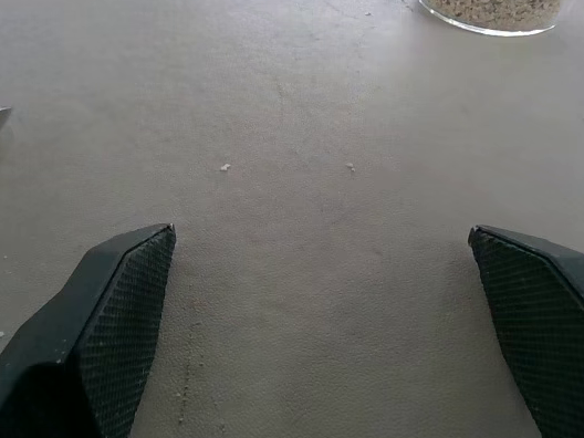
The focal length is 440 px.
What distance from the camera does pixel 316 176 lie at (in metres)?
0.122

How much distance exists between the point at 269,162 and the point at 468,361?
0.070 metres

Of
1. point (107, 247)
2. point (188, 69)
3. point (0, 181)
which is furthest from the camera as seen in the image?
point (188, 69)

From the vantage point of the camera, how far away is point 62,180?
0.115m

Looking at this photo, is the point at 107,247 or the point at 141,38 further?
the point at 141,38

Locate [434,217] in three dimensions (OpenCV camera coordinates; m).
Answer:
(0.037, 0.000, 0.115)

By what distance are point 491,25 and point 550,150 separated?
2.81 inches

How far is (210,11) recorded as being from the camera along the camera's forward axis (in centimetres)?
17.6

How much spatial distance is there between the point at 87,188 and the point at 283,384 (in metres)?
0.071

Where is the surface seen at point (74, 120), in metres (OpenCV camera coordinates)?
(-0.065, -0.030, 0.130)

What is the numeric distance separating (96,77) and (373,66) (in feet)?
0.314

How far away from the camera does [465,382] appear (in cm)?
9.0

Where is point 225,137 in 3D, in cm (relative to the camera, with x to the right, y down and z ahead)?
(-1.9, -2.4, 13.0)

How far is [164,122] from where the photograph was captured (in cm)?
13.2

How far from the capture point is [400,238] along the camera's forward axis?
4.36 inches

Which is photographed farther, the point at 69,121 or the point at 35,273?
the point at 69,121

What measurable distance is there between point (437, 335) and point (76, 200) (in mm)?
93

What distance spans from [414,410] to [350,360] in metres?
0.015

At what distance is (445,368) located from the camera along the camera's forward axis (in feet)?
0.300

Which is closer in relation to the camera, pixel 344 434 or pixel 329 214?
pixel 344 434

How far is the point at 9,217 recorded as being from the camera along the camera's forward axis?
10.7 centimetres

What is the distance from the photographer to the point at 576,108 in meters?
0.149

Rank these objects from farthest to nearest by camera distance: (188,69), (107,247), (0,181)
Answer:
(188,69), (0,181), (107,247)
